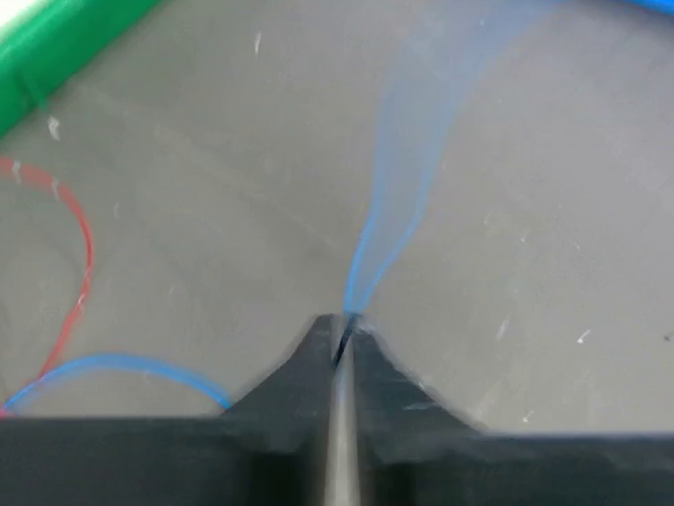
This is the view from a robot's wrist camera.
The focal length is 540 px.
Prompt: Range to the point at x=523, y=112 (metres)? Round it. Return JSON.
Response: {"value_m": 0.32}

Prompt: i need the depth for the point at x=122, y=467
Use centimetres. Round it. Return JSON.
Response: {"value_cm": 3}

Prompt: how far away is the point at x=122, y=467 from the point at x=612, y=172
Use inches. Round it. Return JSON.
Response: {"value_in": 14}

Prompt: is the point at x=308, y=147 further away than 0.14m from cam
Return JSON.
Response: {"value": true}

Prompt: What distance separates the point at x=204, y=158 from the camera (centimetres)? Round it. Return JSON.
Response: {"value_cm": 28}

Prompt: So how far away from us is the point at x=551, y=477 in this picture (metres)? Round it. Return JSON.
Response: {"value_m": 0.03}

